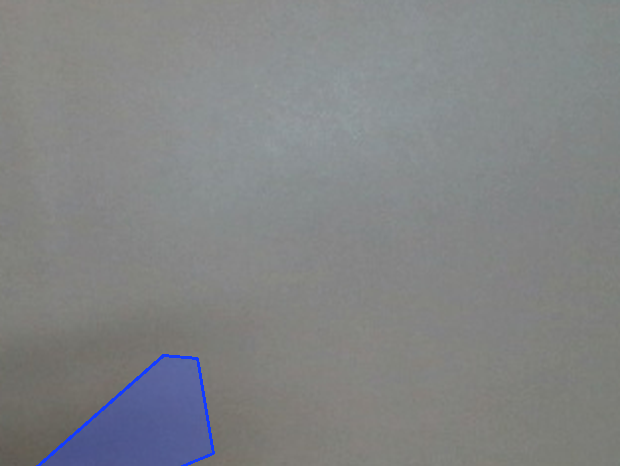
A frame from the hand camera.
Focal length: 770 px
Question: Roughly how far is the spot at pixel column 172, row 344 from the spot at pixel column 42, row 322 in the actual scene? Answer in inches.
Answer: 4.3

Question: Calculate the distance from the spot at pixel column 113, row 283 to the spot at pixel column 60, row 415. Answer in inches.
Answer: 4.7

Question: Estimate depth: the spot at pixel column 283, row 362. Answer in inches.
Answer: 25.1

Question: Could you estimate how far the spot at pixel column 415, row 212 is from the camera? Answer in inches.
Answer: 25.4

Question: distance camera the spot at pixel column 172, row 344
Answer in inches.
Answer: 24.5

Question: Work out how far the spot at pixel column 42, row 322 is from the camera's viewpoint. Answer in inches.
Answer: 23.9

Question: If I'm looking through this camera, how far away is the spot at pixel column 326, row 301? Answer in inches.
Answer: 25.2

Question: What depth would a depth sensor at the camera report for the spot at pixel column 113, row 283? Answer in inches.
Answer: 24.2

